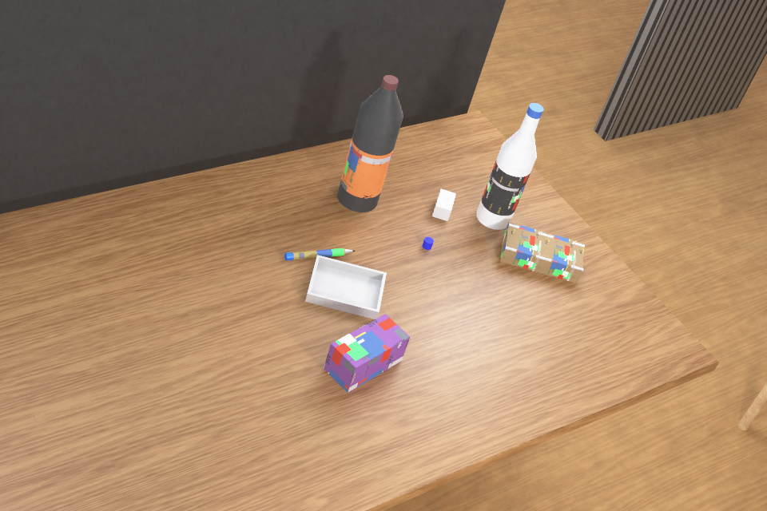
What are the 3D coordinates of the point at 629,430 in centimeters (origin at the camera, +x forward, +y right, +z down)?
(300.0, 63.1, 45.1)

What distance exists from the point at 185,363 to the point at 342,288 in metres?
0.367

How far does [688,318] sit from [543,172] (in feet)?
2.225

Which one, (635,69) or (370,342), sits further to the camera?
(635,69)

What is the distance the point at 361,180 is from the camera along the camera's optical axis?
2.386 meters

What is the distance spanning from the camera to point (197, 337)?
2.097 metres

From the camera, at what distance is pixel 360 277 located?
2300 mm

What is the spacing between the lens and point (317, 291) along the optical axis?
2.244m

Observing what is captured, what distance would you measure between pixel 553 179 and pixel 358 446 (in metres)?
1.888

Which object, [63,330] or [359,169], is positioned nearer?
[63,330]

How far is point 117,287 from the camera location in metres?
2.140

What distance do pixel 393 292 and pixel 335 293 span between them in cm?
12.1

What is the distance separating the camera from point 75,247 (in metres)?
2.189

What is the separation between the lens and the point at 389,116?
228.8cm

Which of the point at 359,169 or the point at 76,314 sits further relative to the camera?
the point at 359,169

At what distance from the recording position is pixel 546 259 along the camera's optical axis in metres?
2.408

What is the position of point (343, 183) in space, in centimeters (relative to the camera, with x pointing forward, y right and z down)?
(242.5, -8.4, -15.0)
